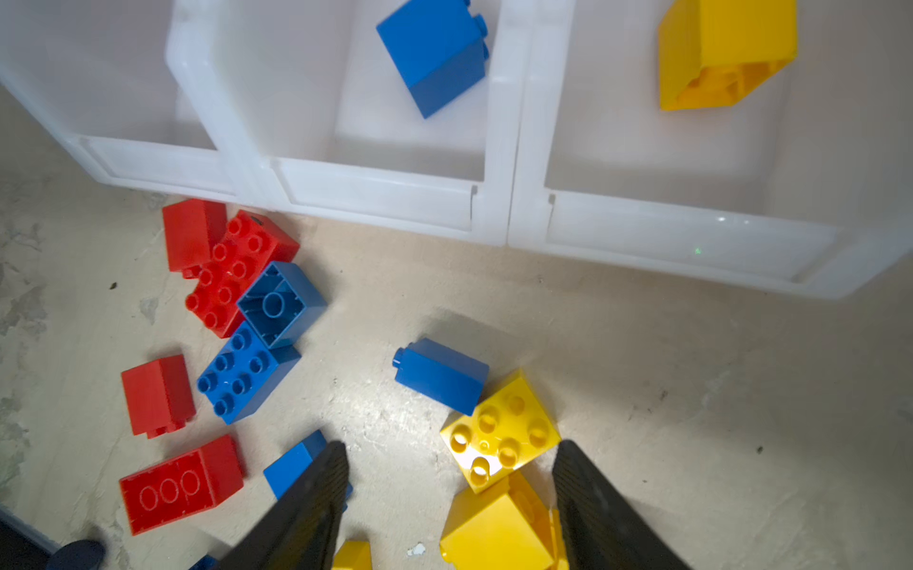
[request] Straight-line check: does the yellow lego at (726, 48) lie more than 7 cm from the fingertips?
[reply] Yes.
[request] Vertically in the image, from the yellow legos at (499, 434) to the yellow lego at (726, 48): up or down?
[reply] Up.
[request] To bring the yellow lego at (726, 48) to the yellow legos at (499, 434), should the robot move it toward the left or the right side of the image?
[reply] Left.
